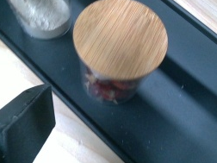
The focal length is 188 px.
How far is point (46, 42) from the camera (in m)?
0.216
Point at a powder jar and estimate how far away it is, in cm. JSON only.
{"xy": [38, 3], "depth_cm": 16.6}
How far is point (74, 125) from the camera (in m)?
0.201
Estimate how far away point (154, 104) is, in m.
0.209
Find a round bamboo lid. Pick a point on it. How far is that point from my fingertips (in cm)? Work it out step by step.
Where the fingertips would meet: pixel (135, 87), depth ~ 11.2 cm
Round bamboo lid: pixel (120, 37), depth ~ 13.3 cm
Ahead = object depth - fingertip depth = 13.3 - 11.2 = 2.1 cm
Right of the fingertips ~ -1.0 cm
Down from the fingertips ~ -3.4 cm
Straight-line distance = sqrt(ahead**2 + right**2 + down**2) = sqrt(2.1**2 + (-1.0)**2 + (-3.4)**2) = 4.1 cm
